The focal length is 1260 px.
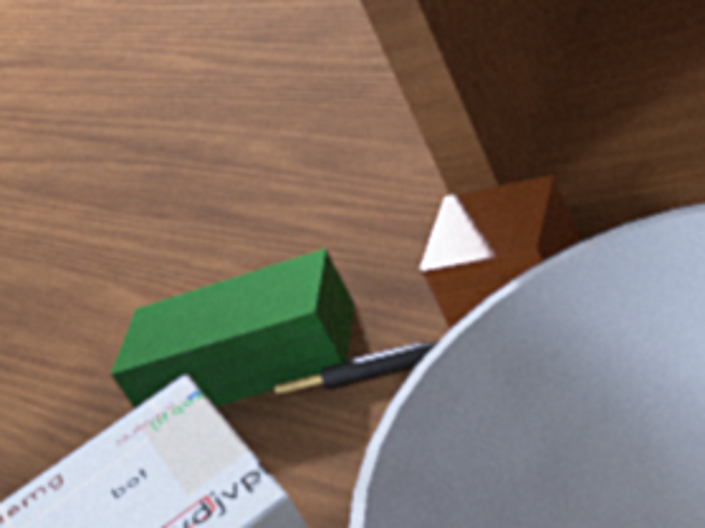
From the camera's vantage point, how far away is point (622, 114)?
1.443 ft

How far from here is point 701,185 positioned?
0.388 meters

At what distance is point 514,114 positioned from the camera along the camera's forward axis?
0.435m

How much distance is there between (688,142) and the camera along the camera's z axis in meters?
0.408

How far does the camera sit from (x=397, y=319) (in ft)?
1.413

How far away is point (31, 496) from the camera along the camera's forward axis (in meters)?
0.319

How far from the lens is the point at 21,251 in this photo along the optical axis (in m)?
0.604
